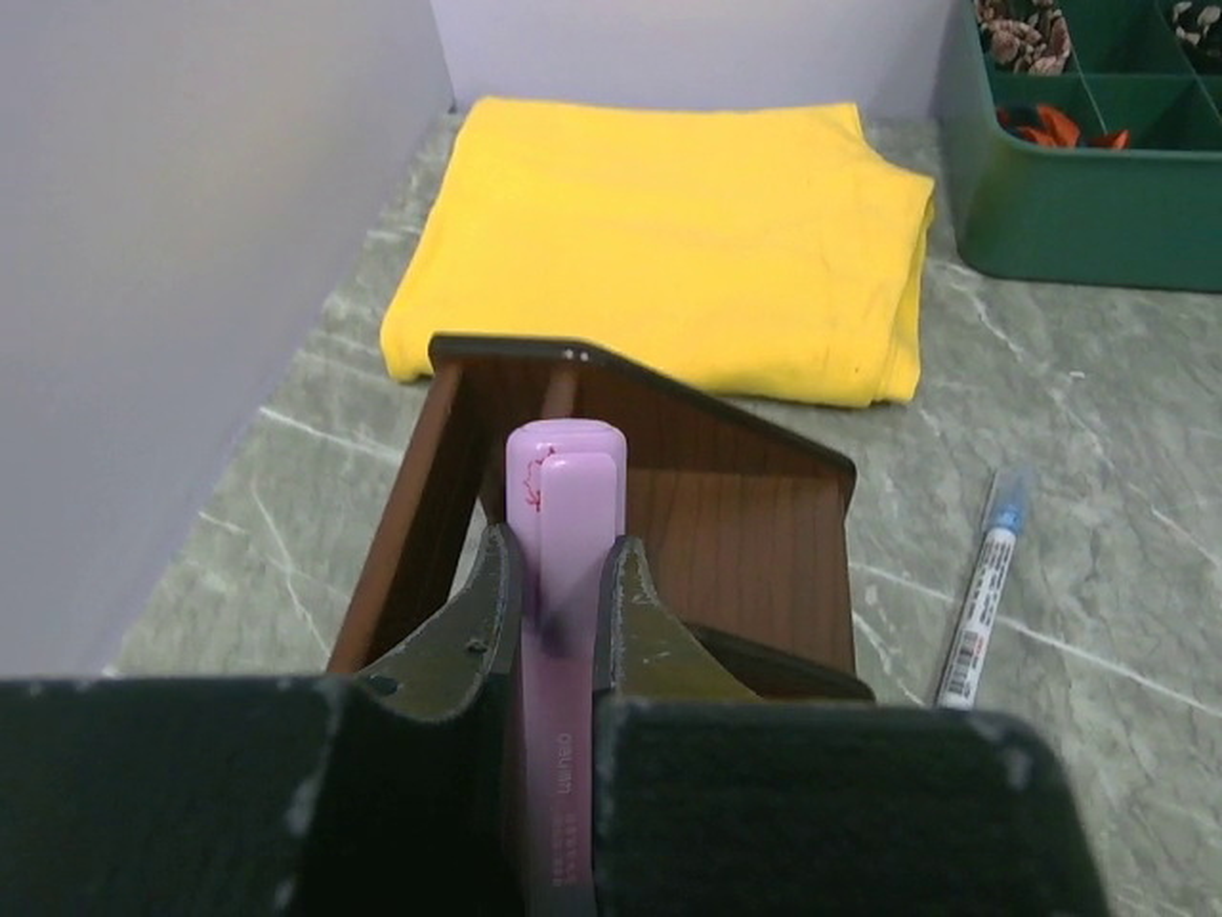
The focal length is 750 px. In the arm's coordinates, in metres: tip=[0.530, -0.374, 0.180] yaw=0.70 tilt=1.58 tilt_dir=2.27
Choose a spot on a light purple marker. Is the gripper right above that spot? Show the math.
Light purple marker: at (566, 501)
Going straight down, the gripper lands at: (578, 552)
Offset right in the image ≈ 0.000 m
Offset up in the image ≈ 0.000 m
Image right, in the arm's axes = (cos(yaw), sin(yaw)) = (cos(0.70), sin(0.70)) = (0.765, 0.644)
Image up, in the arm's axes = (-sin(yaw), cos(yaw)) = (-0.644, 0.765)
Move = offset right × image right + offset up × image up = 0.000 × (0.765, 0.644) + 0.000 × (-0.644, 0.765) = (0.000, 0.000) m
New position = tip + move = (0.530, -0.374) + (0.000, 0.000) = (0.530, -0.374) m
Length of the move = √(0.000² + 0.000²) = 0.000 m
Lined up (within 0.02 m)? 0.000 < 0.02, so yes
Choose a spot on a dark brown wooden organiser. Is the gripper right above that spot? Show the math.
Dark brown wooden organiser: at (736, 545)
Going straight down, the gripper lands at: (578, 552)
Offset right in the image ≈ 0.036 m
Offset up in the image ≈ 0.046 m
Image right, in the arm's axes = (cos(yaw), sin(yaw)) = (cos(0.70), sin(0.70)) = (0.765, 0.644)
Image up, in the arm's axes = (-sin(yaw), cos(yaw)) = (-0.644, 0.765)
Move = offset right × image right + offset up × image up = 0.036 × (0.765, 0.644) + 0.046 × (-0.644, 0.765) = (-0.002, 0.058) m
New position = tip + move = (0.530, -0.374) + (-0.002, 0.058) = (0.528, -0.316) m
Length of the move = √((-0.002)² + 0.058²) = 0.058 m
Lined up (within 0.02 m)? 0.058 ≥ 0.02, so no
